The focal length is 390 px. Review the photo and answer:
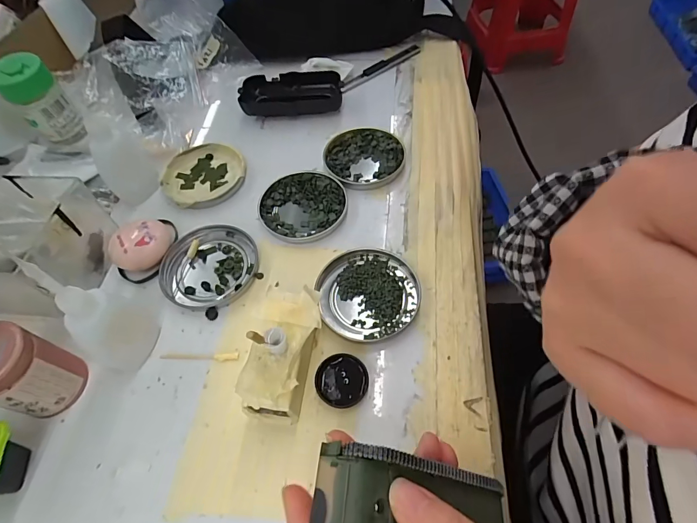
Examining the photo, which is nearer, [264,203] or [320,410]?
[320,410]

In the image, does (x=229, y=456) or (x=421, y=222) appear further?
(x=421, y=222)

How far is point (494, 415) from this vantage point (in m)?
0.252

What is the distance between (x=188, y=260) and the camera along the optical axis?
33.2cm

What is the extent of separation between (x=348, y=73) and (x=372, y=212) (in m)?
0.210

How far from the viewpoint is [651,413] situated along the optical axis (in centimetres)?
10.1

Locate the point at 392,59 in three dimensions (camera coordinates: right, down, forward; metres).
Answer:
(0.054, -0.249, 0.477)

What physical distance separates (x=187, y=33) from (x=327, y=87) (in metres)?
0.213

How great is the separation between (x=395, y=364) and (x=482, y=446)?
73mm

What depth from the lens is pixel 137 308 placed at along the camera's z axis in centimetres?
26.3

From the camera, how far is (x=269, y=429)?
0.255 metres

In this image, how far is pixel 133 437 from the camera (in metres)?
0.258

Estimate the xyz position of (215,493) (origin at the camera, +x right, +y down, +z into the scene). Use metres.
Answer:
(-0.081, 0.141, 0.235)

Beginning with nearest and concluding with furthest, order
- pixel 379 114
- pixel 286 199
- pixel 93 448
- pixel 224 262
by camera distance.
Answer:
pixel 93 448, pixel 224 262, pixel 286 199, pixel 379 114

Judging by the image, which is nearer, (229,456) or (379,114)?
(229,456)

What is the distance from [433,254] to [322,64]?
0.887 feet

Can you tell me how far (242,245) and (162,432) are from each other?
15.4cm

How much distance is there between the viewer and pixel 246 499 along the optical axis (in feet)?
0.762

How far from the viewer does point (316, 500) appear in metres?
0.160

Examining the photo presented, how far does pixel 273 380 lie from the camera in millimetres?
239

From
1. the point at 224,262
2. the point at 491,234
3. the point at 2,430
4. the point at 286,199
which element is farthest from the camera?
the point at 491,234

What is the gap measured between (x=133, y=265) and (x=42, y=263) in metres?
0.060

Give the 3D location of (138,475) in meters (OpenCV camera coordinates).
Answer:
(-0.134, 0.136, 0.247)
